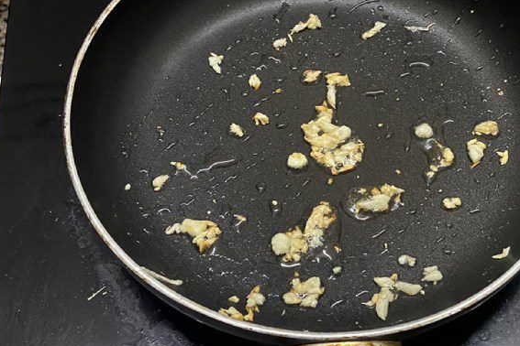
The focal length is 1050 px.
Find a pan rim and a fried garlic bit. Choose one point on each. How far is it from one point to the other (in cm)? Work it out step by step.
Pan rim: at (290, 331), depth ≈ 43.9 cm
Fried garlic bit: at (332, 142), depth ≈ 54.7 cm
Gap in the image plane ≈ 8.1 cm
Depth gap = 54.7 − 43.9 = 10.8 cm
Distance = √(gap in the image plane² + depth gap²) = √(8.1² + 10.8²) = 13.5 cm
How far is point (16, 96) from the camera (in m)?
0.550
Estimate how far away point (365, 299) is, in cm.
49.9
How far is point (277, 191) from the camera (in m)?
0.531
